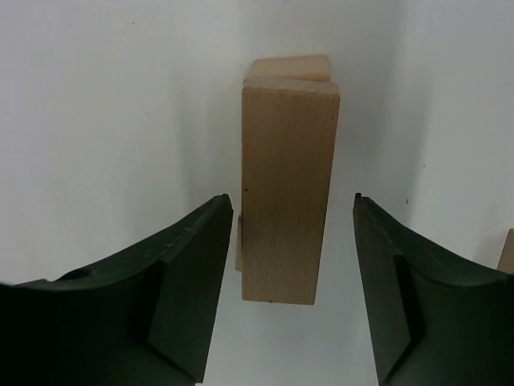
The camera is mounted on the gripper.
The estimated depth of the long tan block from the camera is 123 mm.
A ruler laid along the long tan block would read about 96 mm.
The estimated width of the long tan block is 29 mm.
